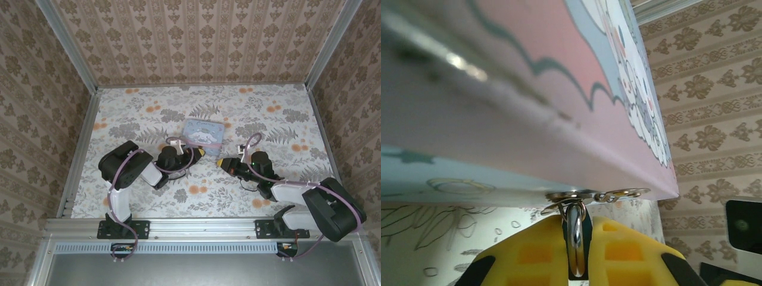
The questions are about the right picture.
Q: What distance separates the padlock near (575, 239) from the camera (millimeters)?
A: 72 millimeters
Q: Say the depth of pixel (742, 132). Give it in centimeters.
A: 57.1 centimeters
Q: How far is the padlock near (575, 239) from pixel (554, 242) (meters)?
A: 0.007 meters
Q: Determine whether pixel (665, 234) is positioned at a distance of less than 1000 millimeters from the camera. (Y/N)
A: Y
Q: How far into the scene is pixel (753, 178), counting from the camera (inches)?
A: 21.9 inches
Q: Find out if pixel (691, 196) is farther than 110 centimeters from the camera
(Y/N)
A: N
